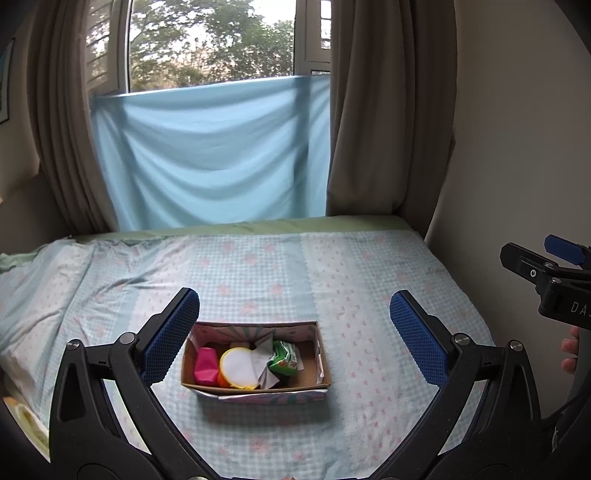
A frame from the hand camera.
For this image, determine the depth of the round yellow-rimmed lid seen at [238, 368]. [millimeters] No need to be exact.
432 mm
What's the z-distance of the light blue cloth seen at [210, 155] from the camera? [millimeters] No need to be exact.
1027 mm
Which lies at a shorter distance from the camera: the green packet seen at [284, 356] or pixel [292, 99]?
the green packet seen at [284, 356]
camera to the pink packet seen at [204, 366] longer than camera to the bed seen at [370, 280]? True or false?
false
What depth would a depth sensor at the camera report for pixel [422, 266]? [millimeters] No need to be exact.
783 mm
